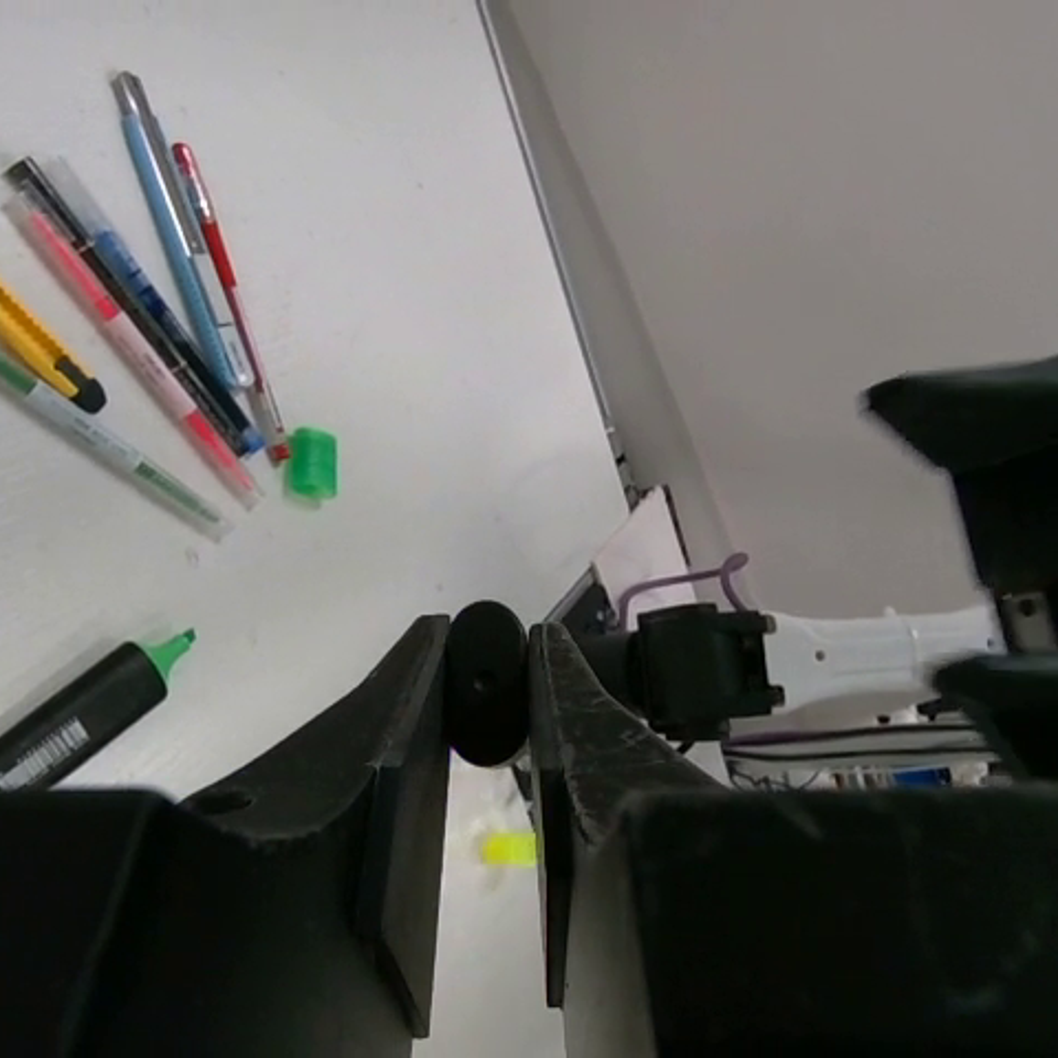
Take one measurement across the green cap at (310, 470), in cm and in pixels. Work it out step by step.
Physical span ≈ 3.5 cm
Endpoints: (310, 428), (310, 499)
Apparent span = 499 − 428 = 71 px
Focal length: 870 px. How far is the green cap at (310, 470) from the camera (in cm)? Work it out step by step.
Distance from the camera = focal length × physical span ÷ apparent span = 870 × 3.5 ÷ 71 = 42.9 cm
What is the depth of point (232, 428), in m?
0.390
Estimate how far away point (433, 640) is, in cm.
13.0
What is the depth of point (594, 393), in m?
0.787
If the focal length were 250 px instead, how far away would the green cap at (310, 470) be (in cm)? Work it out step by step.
Distance from the camera = focal length × physical span ÷ apparent span = 250 × 3.5 ÷ 71 = 12.3 cm
